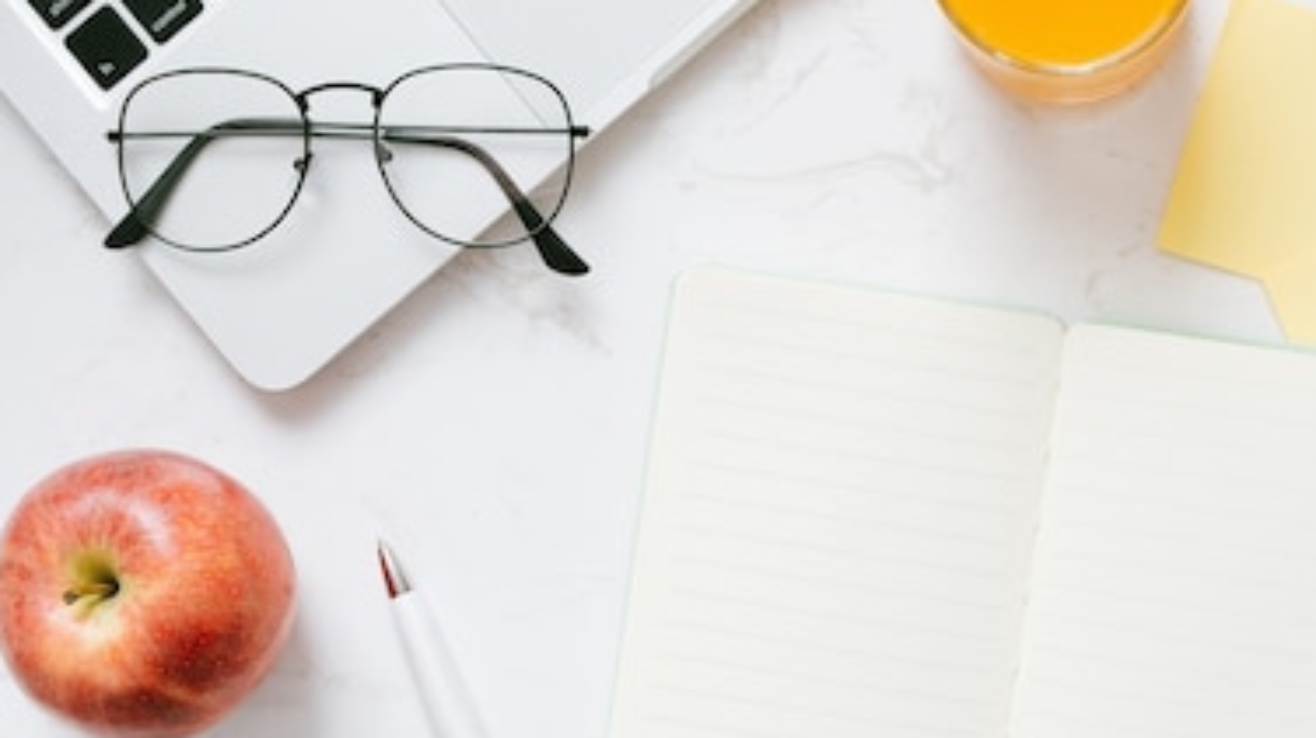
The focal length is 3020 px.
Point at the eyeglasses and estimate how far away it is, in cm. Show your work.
Pixel: (414, 134)
Edge pixels: (117, 155), (572, 155)
Size in pixels = 572 − 117 = 455 px
Physical size ≈ 12.5 cm
Distance from the camera = focal length × physical size / size in pixels = 3020 × 12.5 / 455 = 83.0 cm
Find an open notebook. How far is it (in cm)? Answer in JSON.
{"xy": [1034, 585], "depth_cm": 84.6}
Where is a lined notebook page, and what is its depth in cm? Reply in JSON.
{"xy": [1226, 617], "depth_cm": 84.2}
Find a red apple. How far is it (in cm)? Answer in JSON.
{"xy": [141, 592], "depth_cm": 80.9}
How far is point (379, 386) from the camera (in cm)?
85.7
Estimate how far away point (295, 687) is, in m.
0.859
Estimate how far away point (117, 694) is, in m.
0.809
